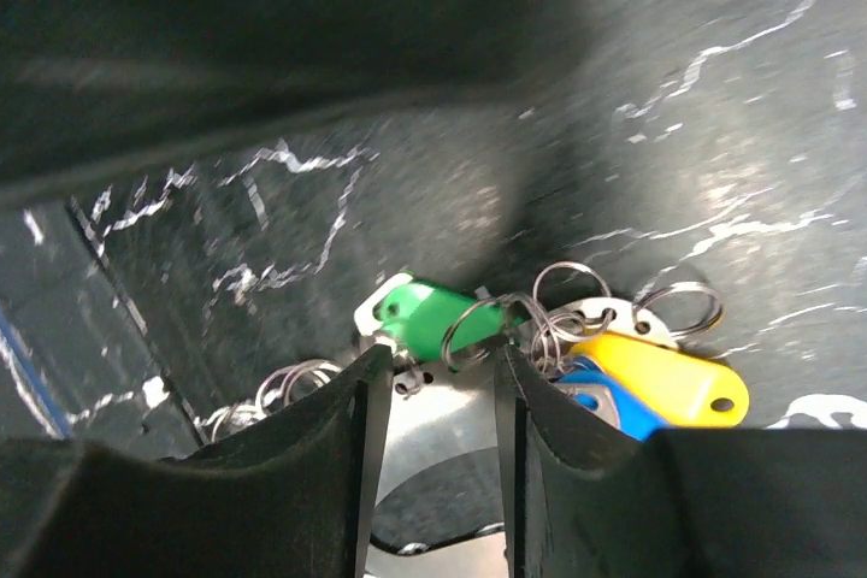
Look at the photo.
> Does the yellow tag fit in 4.1 centimetres of space side to side? True or false?
True.
> I want to know how far the green-tagged key is from the camera.
16.1 centimetres.
> Distance from the green-tagged key at (x=412, y=310) to the yellow tag at (x=689, y=388)?
8.2 centimetres.
